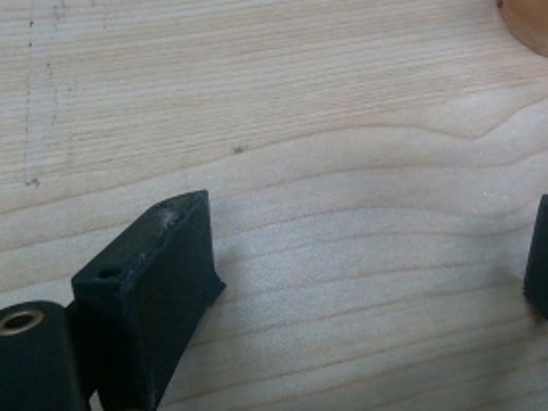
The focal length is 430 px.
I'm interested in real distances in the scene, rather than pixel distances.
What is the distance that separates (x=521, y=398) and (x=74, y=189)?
123 millimetres

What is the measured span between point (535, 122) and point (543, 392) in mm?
75

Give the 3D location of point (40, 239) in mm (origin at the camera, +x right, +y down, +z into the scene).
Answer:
(-59, 9, 120)

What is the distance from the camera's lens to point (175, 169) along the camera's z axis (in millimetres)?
125

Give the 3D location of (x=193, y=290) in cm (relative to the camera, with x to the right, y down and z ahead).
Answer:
(-1.5, 1.6, 8.4)

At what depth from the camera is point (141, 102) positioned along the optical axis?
0.451 ft

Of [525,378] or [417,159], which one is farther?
[417,159]

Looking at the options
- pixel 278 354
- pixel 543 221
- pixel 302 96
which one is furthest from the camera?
pixel 302 96

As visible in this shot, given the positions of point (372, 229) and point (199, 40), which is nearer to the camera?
point (372, 229)

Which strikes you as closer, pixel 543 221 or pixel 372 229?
pixel 543 221

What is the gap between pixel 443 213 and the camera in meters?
0.108

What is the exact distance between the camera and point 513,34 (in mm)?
133

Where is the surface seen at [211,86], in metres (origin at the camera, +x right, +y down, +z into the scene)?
(-0.019, -0.037, 0.137)

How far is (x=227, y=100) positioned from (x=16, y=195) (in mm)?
63

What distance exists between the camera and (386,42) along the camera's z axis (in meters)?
0.138

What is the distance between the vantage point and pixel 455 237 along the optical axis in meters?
0.105

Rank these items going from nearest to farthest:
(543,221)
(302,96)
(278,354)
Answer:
(543,221)
(278,354)
(302,96)

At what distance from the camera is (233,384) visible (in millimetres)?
97

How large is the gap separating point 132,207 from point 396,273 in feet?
0.234

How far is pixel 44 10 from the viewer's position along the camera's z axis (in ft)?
0.529

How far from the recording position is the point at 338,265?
0.348ft

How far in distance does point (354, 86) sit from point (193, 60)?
5.3 cm

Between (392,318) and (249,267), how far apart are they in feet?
0.121
